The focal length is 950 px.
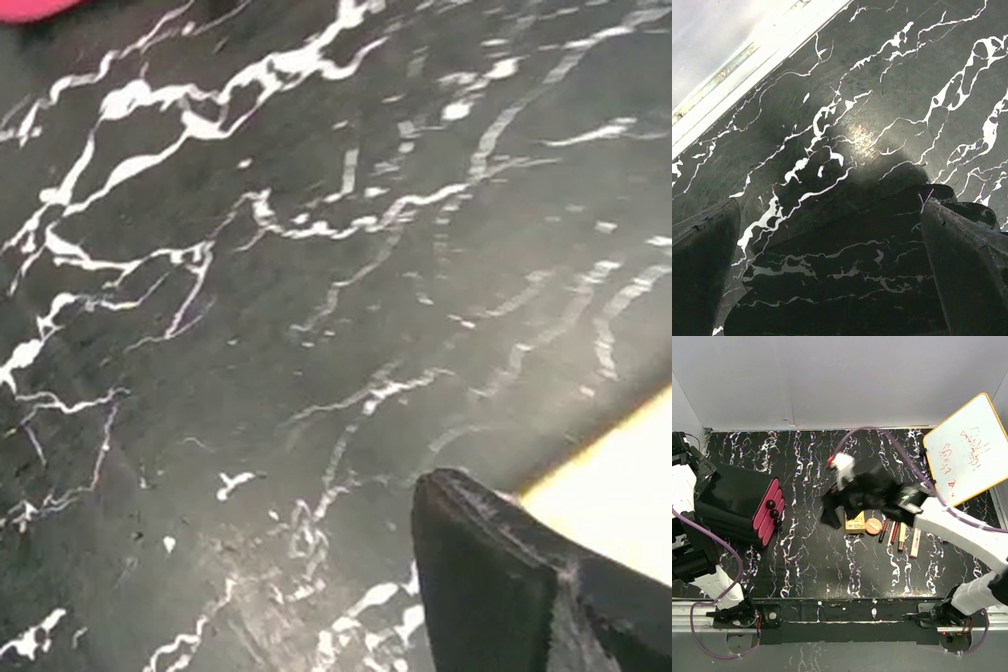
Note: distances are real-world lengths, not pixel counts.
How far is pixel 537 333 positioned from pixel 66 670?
0.224 metres

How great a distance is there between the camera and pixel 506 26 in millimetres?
368

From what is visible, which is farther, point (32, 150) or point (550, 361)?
point (32, 150)

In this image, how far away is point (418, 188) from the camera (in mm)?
366

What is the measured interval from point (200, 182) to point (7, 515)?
156 mm

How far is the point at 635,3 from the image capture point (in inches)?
14.31

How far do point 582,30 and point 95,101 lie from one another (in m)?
0.189

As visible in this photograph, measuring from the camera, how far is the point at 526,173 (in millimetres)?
362

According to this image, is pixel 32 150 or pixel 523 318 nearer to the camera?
pixel 523 318

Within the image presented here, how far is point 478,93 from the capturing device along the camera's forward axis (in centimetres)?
36.7

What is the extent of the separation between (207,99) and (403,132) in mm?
79

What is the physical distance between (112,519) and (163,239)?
0.372 feet

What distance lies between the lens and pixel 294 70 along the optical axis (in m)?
0.376

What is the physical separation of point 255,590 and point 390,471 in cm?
6.9

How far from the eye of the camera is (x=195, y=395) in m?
0.369

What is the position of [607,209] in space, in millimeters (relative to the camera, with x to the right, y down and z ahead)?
(95, -45, 358)

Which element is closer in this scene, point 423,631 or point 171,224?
point 423,631

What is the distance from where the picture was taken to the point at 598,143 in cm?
36.0

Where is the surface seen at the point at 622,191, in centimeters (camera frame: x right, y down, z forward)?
(10.1, -5.1, 35.8)

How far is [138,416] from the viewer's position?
14.58 inches

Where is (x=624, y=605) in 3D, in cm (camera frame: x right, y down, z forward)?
(2.7, 2.5, 9.2)
